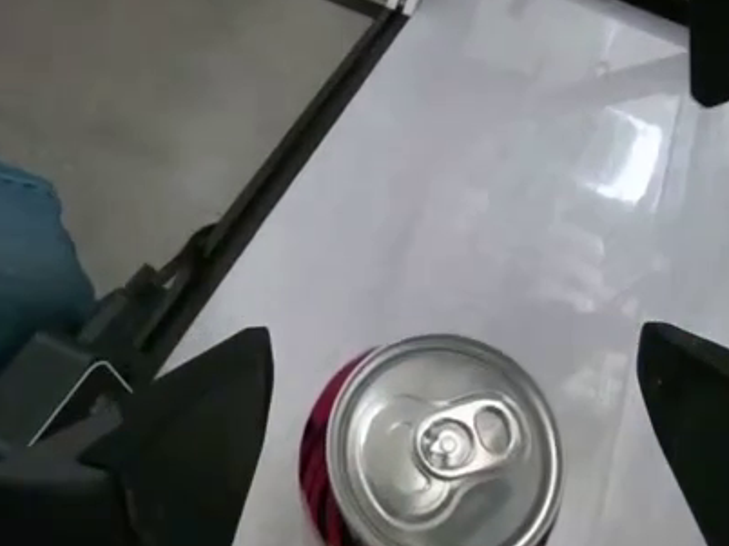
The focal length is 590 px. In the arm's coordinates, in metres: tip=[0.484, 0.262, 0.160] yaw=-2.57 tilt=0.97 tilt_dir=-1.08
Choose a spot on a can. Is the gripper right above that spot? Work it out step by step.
Can: pixel (430, 452)
Going straight down, the gripper lands at: (428, 423)
Offset right in the image ≈ 0.001 m
Offset up in the image ≈ -0.006 m
Image right, in the arm's axes = (cos(yaw), sin(yaw)) = (cos(-2.57), sin(-2.57)) = (-0.841, -0.541)
Image up, in the arm's axes = (-sin(yaw), cos(yaw)) = (0.541, -0.841)
Move = offset right × image right + offset up × image up = 0.001 × (-0.841, -0.541) + (-0.006) × (0.541, -0.841) = (-0.004, 0.005) m
New position = tip + move = (0.484, 0.262) + (-0.004, 0.005) = (0.480, 0.267) m
Distance to move = √((-0.004)² + 0.005²) = 0.006 m
Lined up (within 0.02 m)? 0.006 < 0.02, so yes
